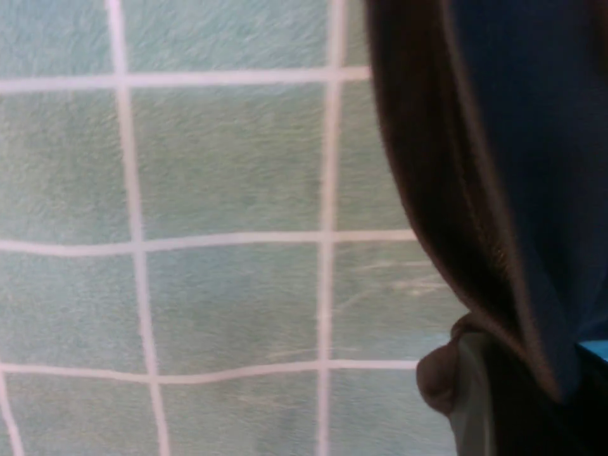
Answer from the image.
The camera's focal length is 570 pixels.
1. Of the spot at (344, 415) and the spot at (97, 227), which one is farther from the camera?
The spot at (344, 415).
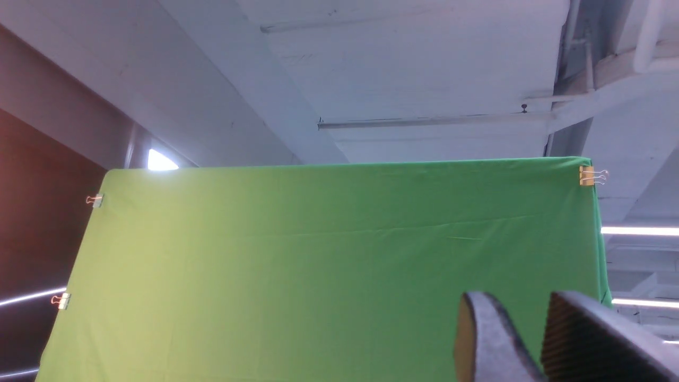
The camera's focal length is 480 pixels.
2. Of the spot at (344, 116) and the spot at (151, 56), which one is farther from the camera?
The spot at (344, 116).
